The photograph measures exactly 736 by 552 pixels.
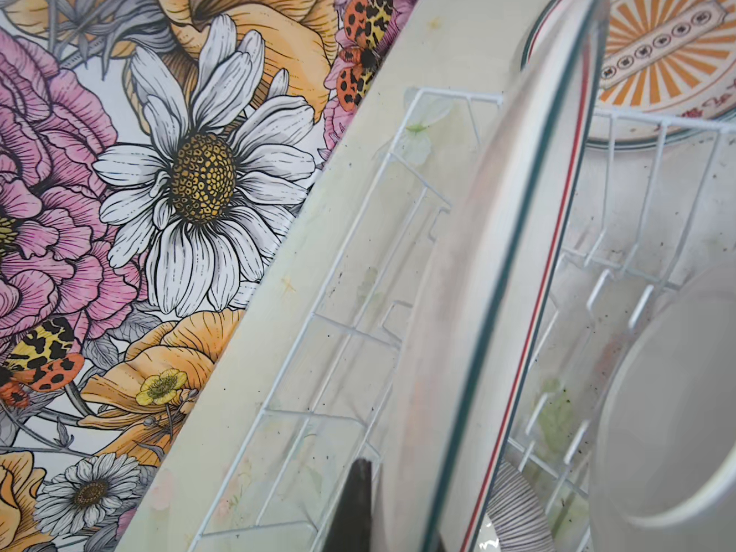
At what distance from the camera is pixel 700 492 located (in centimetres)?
13.3

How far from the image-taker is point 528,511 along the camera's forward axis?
0.245 meters

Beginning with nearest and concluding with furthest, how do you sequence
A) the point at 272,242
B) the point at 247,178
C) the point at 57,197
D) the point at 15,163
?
the point at 15,163
the point at 57,197
the point at 247,178
the point at 272,242

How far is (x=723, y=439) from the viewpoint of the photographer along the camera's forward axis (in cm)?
13.1

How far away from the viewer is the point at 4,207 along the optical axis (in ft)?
1.182

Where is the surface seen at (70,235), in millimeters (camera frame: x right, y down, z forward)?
(-308, -40, 402)

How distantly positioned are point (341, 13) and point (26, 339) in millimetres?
510

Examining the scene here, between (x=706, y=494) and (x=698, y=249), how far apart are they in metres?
0.200

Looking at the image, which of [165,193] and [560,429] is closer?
[560,429]

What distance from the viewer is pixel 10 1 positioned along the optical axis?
0.309m

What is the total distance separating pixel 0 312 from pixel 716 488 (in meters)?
0.561

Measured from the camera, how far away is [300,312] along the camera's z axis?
1.589ft

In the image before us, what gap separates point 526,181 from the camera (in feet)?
0.216

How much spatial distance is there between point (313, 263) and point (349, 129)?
18.5cm

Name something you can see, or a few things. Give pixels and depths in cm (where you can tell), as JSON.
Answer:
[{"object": "standing plate", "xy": [498, 271], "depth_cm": 6.8}, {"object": "dish rack", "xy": [397, 328]}]

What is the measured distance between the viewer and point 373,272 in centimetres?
43.2

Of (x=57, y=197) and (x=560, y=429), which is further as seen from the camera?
(x=57, y=197)

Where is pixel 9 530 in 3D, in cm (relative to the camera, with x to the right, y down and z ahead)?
(-45.2, 30.1, 49.8)
